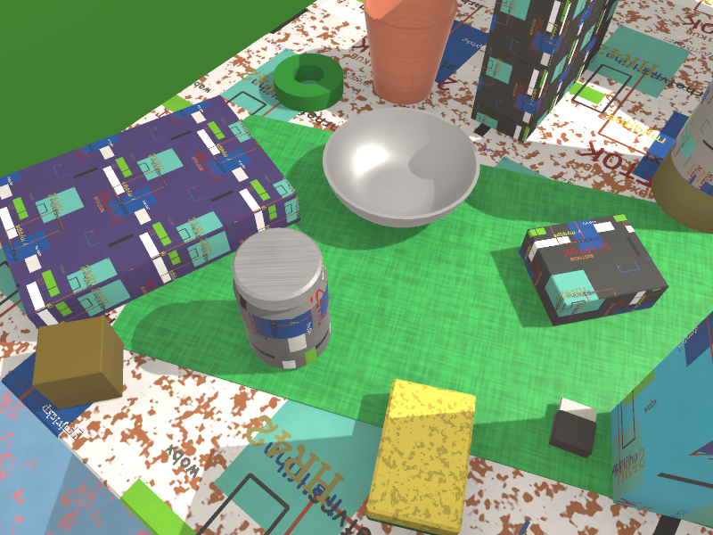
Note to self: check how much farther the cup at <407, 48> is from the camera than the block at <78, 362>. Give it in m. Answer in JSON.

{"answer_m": 0.151}

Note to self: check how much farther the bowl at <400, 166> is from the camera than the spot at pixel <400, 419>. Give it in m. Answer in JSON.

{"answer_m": 0.160}

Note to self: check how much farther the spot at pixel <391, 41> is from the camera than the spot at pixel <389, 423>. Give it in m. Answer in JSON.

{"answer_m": 0.153}

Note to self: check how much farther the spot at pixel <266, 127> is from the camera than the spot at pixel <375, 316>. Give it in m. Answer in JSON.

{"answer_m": 0.123}

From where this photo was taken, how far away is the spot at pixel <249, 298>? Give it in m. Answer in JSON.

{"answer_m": 0.342}

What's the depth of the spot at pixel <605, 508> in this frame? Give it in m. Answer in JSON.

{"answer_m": 0.361}

